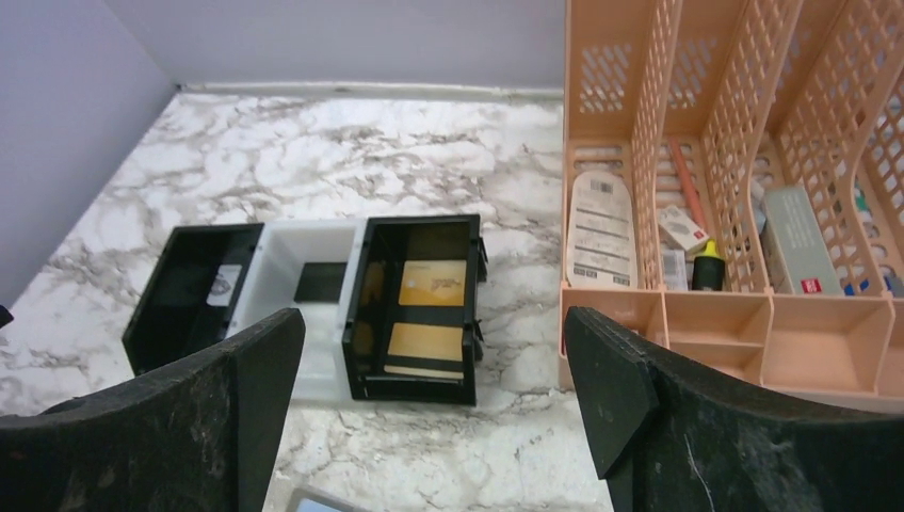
| camera range to the gold card located at (431, 277) | 52 cm. |
| required lateral move for the gold card located at (431, 277) | Left. |
